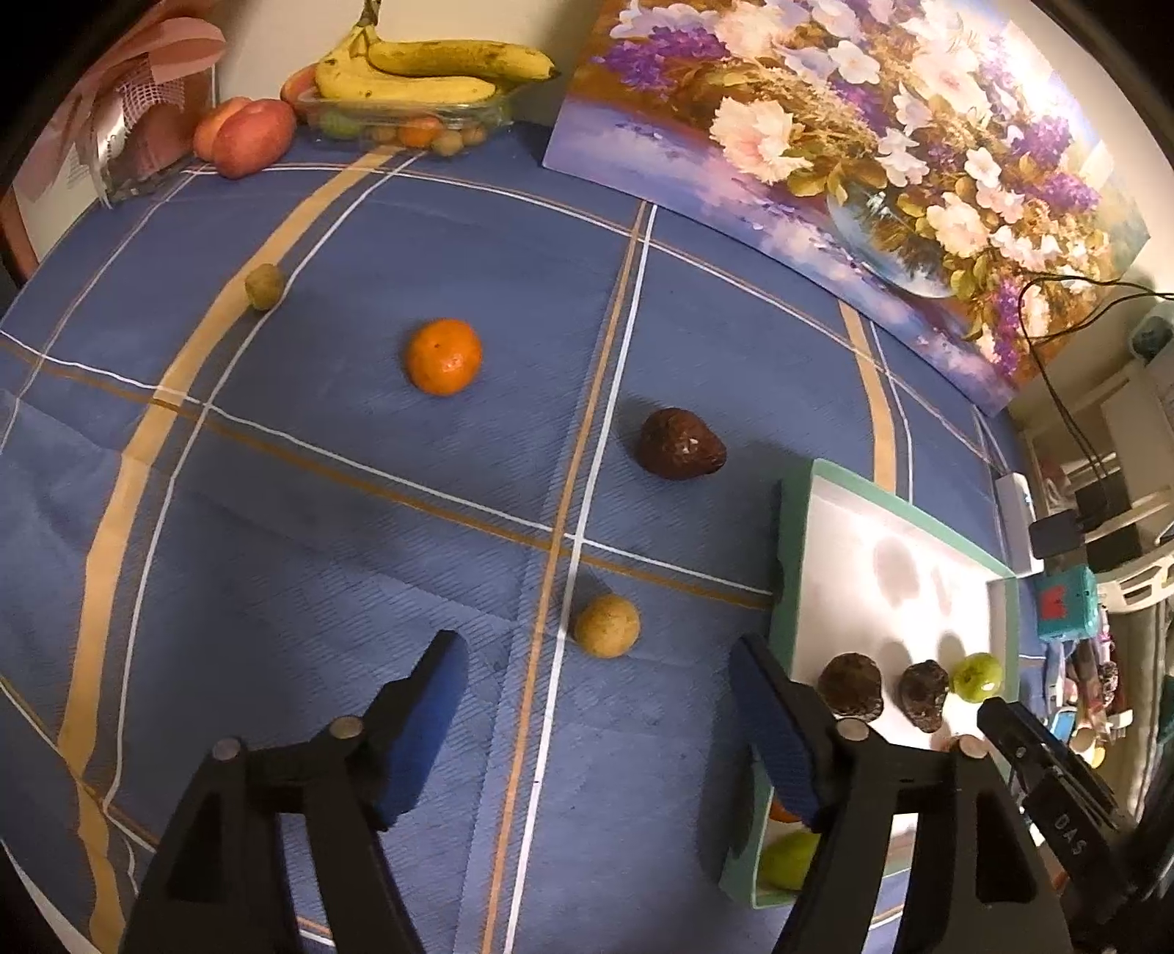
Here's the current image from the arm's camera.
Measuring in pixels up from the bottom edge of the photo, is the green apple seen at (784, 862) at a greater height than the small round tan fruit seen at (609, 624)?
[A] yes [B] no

B

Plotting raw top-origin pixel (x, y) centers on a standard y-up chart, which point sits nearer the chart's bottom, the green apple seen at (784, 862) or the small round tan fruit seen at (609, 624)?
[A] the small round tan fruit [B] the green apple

A

